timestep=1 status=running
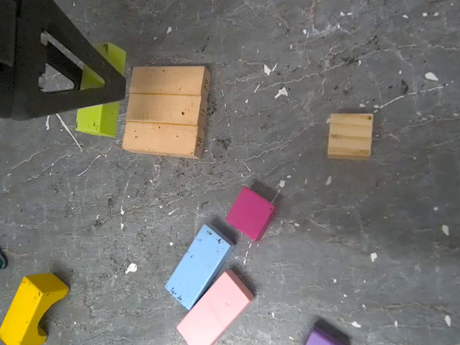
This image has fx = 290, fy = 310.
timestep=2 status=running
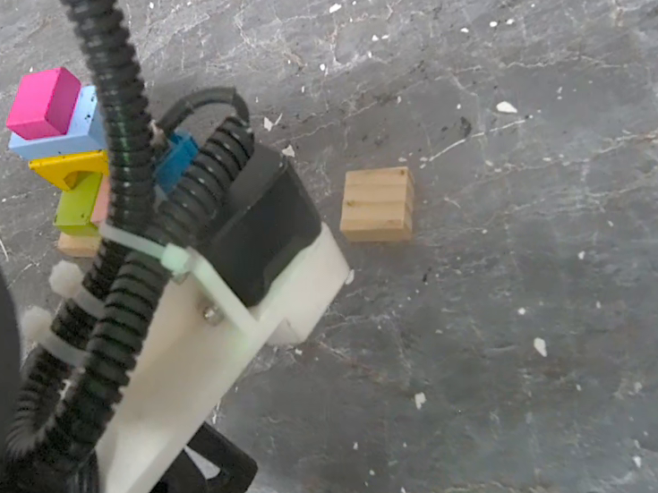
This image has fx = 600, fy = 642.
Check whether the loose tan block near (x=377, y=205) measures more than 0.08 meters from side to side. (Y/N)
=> N
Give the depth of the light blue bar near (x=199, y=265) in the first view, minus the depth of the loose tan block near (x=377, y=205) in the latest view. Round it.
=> -0.04 meters
